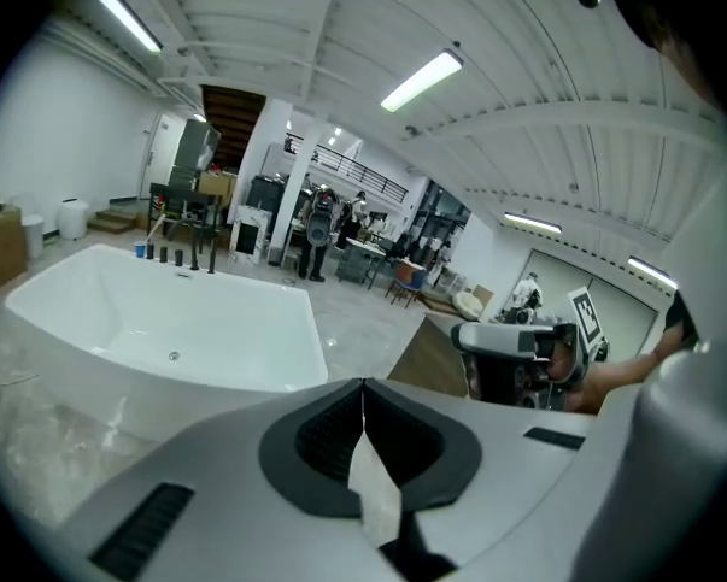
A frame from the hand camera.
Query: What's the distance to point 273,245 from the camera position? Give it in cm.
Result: About 276.7 centimetres
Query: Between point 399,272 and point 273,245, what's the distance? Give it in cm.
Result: About 241.8 centimetres
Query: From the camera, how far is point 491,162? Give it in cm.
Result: About 208.5 centimetres
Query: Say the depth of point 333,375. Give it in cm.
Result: About 130.3 centimetres
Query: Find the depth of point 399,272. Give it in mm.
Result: About 3651 millimetres
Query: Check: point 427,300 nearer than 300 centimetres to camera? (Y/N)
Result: N
